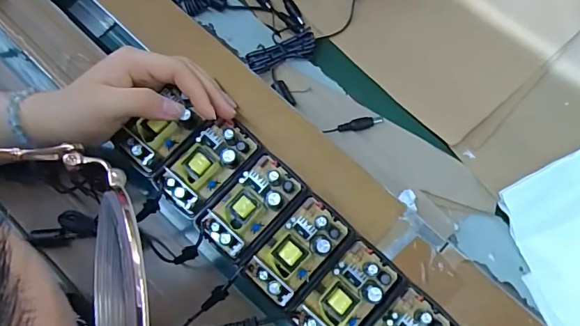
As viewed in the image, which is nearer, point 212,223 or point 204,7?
point 212,223

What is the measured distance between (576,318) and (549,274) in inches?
1.50

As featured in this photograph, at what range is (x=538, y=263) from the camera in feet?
1.212

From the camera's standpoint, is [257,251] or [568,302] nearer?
[257,251]

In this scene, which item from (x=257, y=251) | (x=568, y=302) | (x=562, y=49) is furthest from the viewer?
(x=562, y=49)

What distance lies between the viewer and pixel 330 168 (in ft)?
1.163

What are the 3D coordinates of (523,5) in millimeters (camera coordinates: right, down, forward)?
(224, -152, 418)

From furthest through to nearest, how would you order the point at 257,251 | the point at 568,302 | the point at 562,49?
the point at 562,49, the point at 568,302, the point at 257,251

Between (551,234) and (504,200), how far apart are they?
5.0 cm

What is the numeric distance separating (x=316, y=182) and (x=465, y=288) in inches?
5.40

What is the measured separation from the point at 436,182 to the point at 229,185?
0.603ft

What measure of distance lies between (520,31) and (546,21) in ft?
0.086

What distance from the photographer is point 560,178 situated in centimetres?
36.8

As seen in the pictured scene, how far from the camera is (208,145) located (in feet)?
1.098

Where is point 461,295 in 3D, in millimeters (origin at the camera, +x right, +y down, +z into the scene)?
(127, 98, 322)

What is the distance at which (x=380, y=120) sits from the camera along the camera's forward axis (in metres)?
0.400

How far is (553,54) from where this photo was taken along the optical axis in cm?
40.8

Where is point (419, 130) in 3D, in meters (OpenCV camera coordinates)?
(0.118, -0.030, 0.397)

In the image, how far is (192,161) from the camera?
1.093ft

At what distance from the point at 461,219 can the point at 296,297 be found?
16.7 centimetres

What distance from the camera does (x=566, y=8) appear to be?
416 mm

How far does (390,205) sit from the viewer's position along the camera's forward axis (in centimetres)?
34.1

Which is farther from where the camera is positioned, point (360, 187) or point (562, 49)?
point (562, 49)
